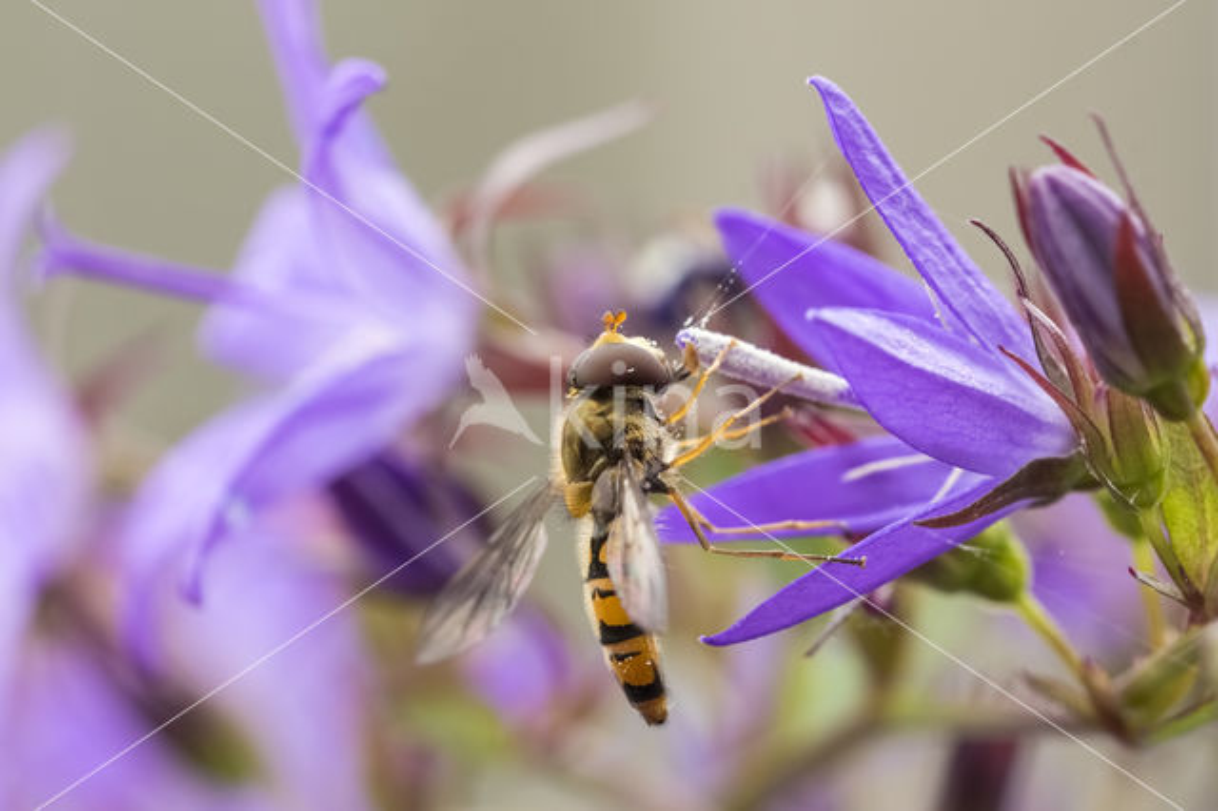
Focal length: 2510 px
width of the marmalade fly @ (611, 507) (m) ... 0.01
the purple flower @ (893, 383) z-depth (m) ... 0.06
